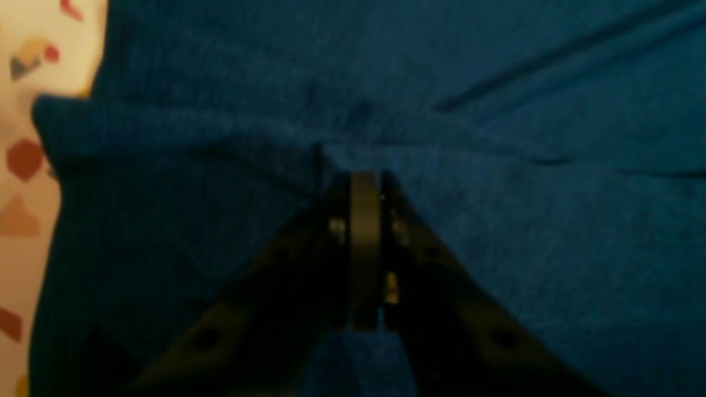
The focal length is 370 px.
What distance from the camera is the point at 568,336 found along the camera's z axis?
0.143 metres

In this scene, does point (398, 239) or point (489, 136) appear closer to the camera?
point (398, 239)

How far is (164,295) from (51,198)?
55 mm

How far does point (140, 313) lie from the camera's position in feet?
0.438

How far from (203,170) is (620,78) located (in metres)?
0.171

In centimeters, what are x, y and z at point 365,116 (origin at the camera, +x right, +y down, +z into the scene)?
(0.5, -3.1, 14.2)

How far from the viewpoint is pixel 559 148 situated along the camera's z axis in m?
0.150

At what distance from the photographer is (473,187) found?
0.144m

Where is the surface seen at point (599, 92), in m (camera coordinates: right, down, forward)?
(0.102, -0.043, 0.153)

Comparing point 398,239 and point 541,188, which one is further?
point 541,188

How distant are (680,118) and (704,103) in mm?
13

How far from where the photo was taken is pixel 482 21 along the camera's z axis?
15.2 cm

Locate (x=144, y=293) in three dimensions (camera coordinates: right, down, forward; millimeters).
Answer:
(-75, 34, 134)

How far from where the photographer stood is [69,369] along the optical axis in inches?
5.20

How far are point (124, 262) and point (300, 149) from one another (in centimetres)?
7.5

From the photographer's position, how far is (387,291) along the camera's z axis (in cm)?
9.8

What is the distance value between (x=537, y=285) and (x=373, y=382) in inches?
2.90

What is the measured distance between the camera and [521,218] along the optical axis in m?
0.145

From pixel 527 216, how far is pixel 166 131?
136 millimetres

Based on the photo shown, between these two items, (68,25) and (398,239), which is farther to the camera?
(68,25)

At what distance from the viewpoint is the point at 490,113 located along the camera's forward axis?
0.149 metres
